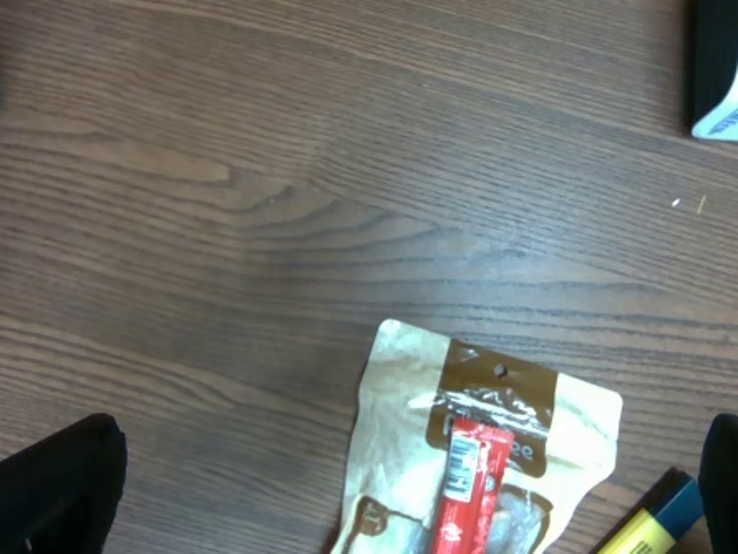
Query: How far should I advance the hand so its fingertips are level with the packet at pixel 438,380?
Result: About 18.1 cm.
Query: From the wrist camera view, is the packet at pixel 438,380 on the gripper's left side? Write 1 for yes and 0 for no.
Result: 0
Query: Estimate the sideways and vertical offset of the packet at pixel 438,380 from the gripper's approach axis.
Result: Right: 1.9 cm, down: 13.2 cm.
